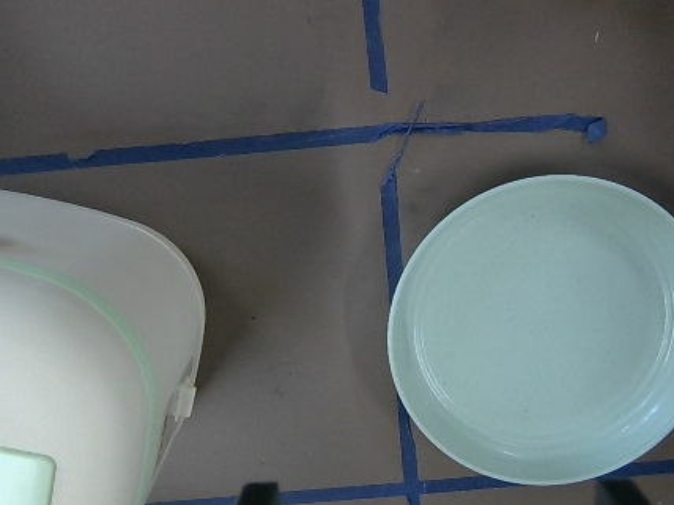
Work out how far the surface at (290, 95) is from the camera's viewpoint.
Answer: About 0.431 m.
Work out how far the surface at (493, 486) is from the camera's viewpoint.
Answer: About 0.489 m.
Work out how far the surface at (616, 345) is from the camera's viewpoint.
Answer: About 0.451 m.
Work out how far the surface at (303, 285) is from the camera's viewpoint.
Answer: About 0.460 m.
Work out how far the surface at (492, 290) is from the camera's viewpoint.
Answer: About 0.445 m.
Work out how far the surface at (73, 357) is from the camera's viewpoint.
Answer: About 0.289 m.
